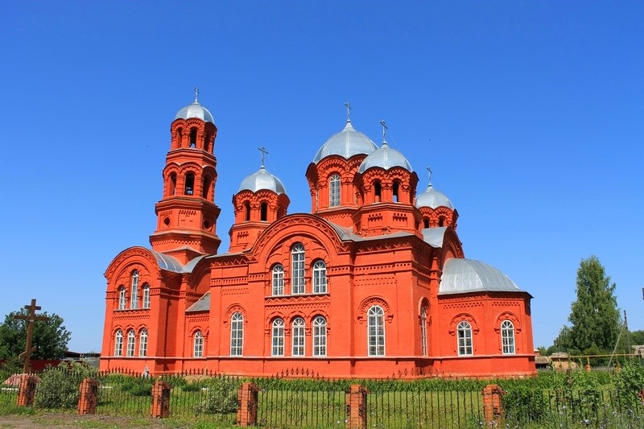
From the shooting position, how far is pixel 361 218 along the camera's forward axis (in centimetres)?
2355

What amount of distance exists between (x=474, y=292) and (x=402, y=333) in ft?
11.4

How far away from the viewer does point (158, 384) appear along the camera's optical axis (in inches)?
503

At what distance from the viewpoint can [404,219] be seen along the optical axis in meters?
23.0

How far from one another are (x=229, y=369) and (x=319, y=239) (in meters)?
6.46

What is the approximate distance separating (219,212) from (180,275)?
461 centimetres

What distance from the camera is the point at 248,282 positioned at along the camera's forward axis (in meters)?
23.5

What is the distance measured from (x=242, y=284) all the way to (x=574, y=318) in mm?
24743

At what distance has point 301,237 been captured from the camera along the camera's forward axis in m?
22.6

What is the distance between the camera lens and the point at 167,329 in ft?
85.8

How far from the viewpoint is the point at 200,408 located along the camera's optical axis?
505 inches

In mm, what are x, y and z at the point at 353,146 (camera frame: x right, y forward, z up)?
(1492, 26844, 3172)

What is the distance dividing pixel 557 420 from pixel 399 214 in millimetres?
14077

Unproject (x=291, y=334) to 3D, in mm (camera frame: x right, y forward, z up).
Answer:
(-1202, 22188, -4651)

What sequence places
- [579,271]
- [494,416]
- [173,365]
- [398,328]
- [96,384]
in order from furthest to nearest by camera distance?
[579,271] > [173,365] > [398,328] > [96,384] > [494,416]

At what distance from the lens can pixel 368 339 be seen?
20.8 metres

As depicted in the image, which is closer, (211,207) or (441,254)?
(441,254)

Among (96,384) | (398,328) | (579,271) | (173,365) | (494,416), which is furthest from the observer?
(579,271)

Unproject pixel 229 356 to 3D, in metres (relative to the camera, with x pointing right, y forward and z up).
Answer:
(-3.73, 23.17, -5.77)

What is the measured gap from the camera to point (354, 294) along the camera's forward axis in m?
21.4

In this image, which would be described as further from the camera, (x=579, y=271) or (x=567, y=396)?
(x=579, y=271)

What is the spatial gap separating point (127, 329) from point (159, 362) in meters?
2.54
